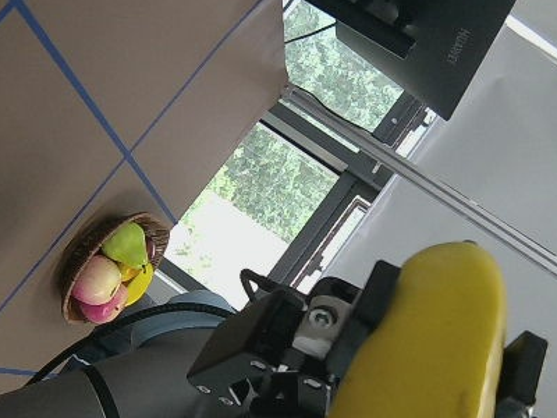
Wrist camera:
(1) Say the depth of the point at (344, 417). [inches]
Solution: 6.7 inches.
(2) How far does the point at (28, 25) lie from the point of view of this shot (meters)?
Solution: 0.665 meters.
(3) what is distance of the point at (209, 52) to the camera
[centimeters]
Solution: 104.3 centimeters.
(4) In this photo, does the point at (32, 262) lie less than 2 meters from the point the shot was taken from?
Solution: Yes.
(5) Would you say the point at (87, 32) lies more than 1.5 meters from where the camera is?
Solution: No.
